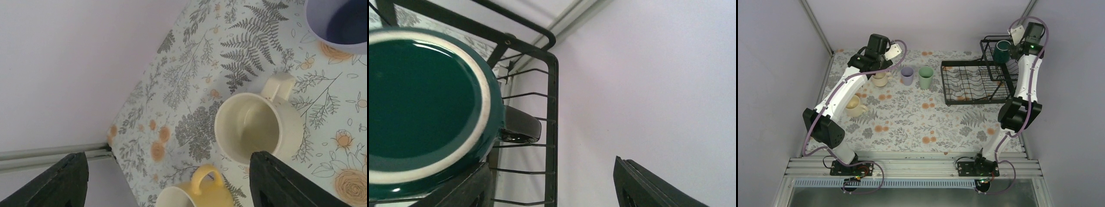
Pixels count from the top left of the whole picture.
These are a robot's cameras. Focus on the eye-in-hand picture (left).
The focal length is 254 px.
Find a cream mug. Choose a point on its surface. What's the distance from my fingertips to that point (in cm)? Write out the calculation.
Where the fingertips would meet: at (167, 165), depth ≈ 9.5 cm
Cream mug: at (258, 126), depth ≈ 37.3 cm
Forward = object depth - fingertip depth = 37.3 - 9.5 = 27.8 cm
Right of the fingertips ≈ 14.1 cm
Down from the fingertips ≈ 4.5 cm
Total distance = √(forward² + right² + down²) = √(27.8² + 14.1² + 4.5²) = 31.5 cm
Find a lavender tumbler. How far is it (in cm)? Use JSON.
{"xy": [357, 6], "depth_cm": 28.4}
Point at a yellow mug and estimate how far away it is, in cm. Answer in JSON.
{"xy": [193, 197], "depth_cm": 32.7}
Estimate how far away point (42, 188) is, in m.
0.065
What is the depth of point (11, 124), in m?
0.480
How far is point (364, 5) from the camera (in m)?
0.281
